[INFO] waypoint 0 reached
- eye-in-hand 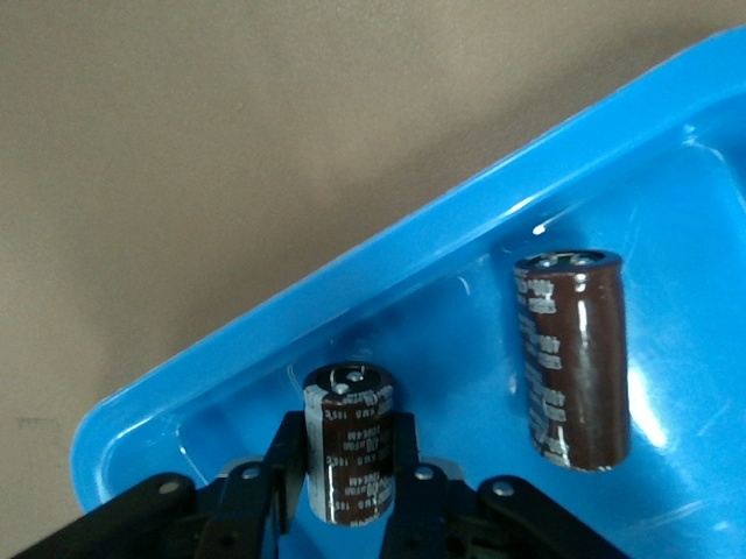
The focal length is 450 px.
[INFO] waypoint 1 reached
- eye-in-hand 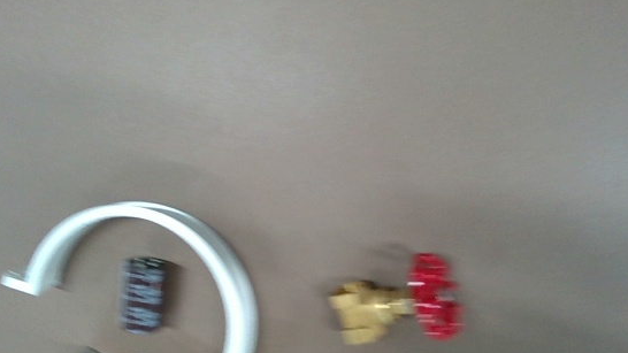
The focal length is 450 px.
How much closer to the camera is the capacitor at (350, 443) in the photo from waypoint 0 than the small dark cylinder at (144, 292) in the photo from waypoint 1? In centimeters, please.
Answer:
16.0
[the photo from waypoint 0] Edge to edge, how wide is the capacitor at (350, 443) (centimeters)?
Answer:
2.7
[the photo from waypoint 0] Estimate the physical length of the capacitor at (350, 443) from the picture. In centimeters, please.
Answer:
5.2
